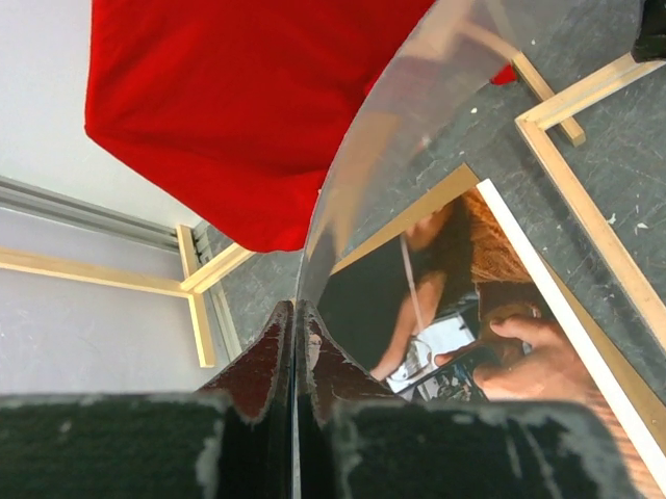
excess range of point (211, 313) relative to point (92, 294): 12.5 centimetres.
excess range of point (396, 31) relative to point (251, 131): 11.2 centimetres.
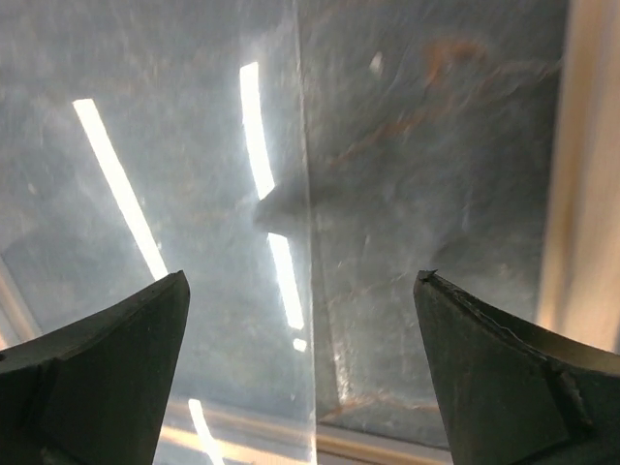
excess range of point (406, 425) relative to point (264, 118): 5.0 centimetres.
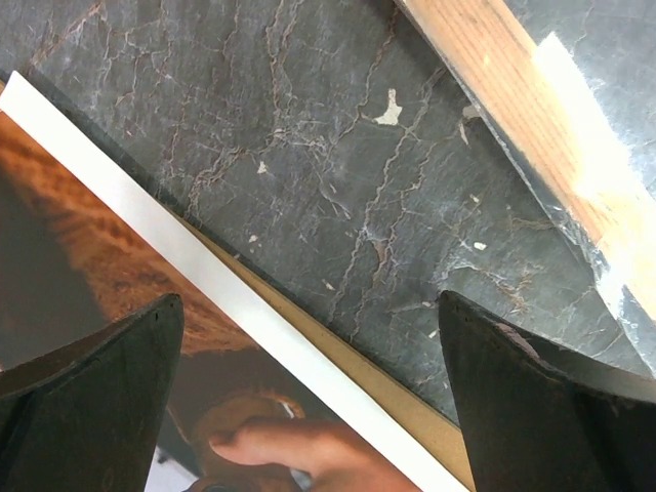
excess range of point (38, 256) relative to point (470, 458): 5.7 centimetres.
